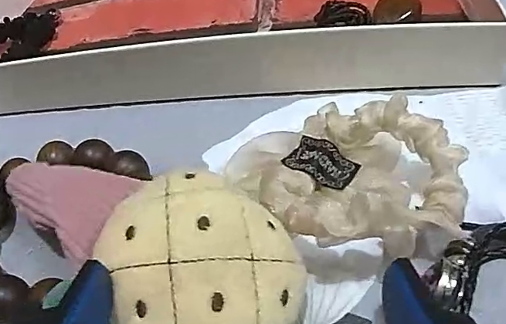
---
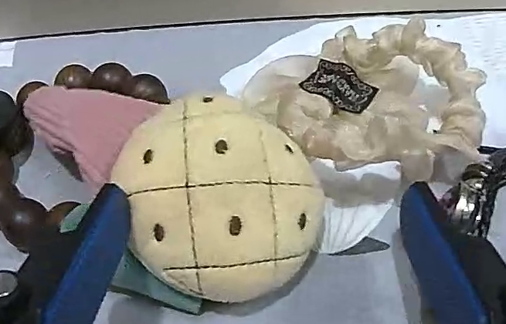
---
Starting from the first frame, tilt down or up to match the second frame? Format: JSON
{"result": "down"}
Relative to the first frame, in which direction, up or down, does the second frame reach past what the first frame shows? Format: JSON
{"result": "down"}
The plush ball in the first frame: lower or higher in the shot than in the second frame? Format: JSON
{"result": "lower"}
